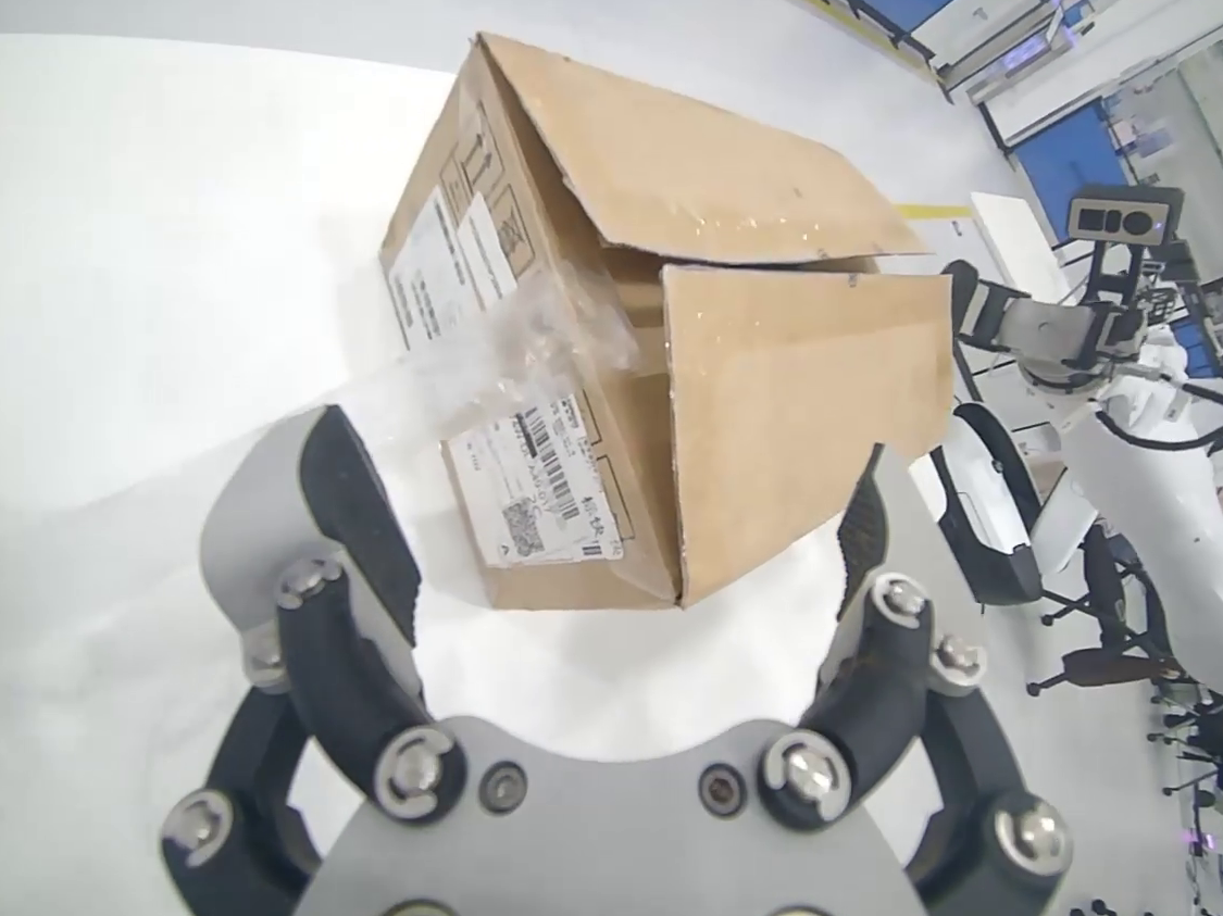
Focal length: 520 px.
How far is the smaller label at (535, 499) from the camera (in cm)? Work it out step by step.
Real size ≈ 6.9 cm
Opposite edges: (508, 416), (556, 562)
Size in pixels = √((556 - 508)² + (562 - 416)²) = 154 px
Distance from the camera = focal length × real size / size in pixels = 520 × 6.9 / 154 = 23.3 cm
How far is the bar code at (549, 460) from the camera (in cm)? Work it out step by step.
Real size ≈ 5.0 cm
Opposite edges: (528, 408), (573, 519)
Size in pixels = √((573 - 528)² + (519 - 408)²) = 120 px
Distance from the camera = focal length × real size / size in pixels = 520 × 5.0 / 120 = 21.7 cm
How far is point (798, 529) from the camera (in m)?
0.234
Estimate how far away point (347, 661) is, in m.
0.075
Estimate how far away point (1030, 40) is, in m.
4.451
